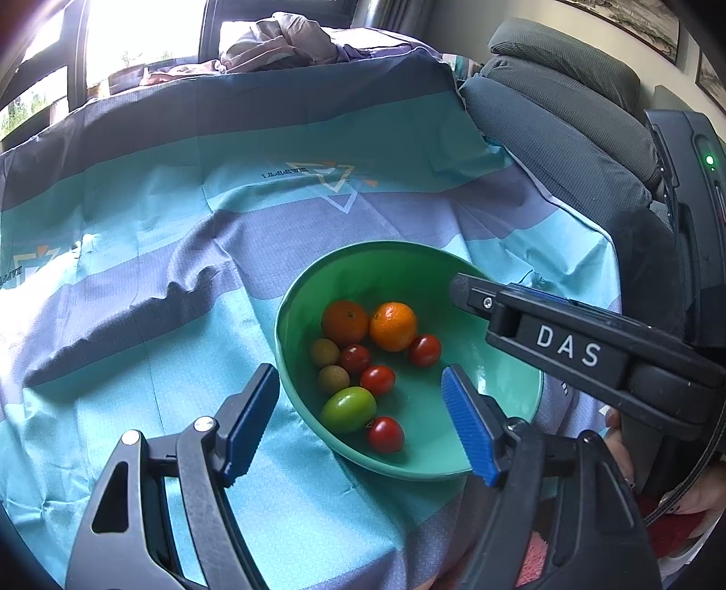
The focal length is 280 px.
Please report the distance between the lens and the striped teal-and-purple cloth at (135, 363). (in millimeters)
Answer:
195 millimetres
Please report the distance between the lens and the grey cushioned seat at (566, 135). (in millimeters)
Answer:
502 millimetres
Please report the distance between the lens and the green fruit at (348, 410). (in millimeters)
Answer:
188 millimetres
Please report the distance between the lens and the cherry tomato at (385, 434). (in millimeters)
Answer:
186 millimetres
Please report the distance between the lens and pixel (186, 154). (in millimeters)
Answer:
380 millimetres
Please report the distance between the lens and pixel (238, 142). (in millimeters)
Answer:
438 millimetres
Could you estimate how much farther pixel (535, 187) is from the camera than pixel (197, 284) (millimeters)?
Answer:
293 millimetres
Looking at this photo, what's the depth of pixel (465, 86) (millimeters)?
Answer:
648 millimetres
